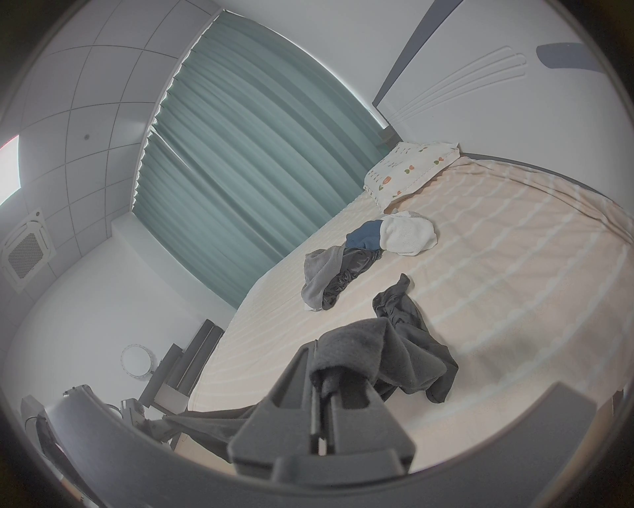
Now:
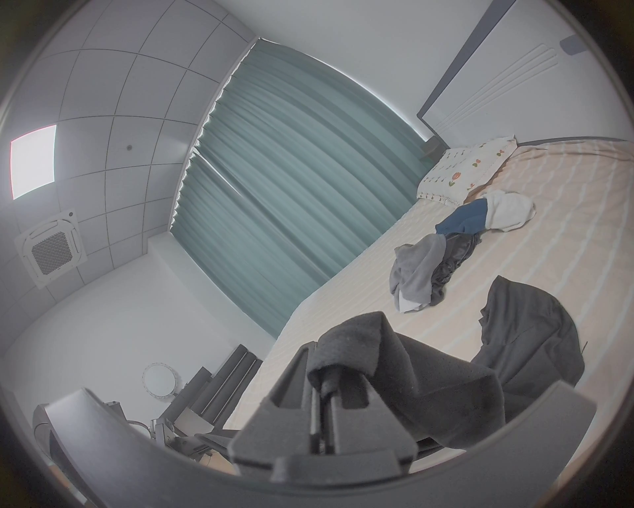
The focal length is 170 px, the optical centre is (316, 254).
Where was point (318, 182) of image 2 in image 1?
[271, 164]
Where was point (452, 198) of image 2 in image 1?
[379, 202]
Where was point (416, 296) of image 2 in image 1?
[309, 302]
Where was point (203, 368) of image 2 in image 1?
[174, 345]
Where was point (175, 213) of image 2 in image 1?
[136, 193]
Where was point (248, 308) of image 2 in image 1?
[212, 284]
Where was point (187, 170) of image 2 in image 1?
[145, 149]
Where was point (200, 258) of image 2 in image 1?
[163, 237]
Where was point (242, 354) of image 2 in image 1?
[210, 328]
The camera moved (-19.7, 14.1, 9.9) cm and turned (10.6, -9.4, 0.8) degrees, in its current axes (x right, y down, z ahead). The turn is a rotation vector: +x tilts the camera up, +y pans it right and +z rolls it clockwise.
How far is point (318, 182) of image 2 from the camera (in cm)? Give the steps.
Same point in image 1: (271, 164)
Lens distortion: too large to triangulate
Depth by eye ≈ 161.4 cm
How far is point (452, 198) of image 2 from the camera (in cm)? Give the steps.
Same point in image 1: (379, 202)
Lens distortion: too large to triangulate
Depth by eye ≈ 60.9 cm
